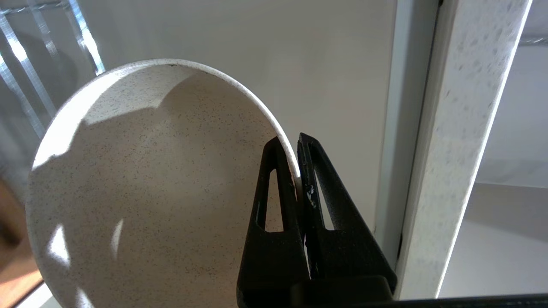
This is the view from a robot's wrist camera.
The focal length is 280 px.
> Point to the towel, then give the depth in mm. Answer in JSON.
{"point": null, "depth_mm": null}
> I want to know how far the cream-white speckled bowl at <150, 193> is from the camera. Report lengths in mm. Answer in JSON.
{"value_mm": 187}
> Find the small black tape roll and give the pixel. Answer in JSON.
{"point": null}
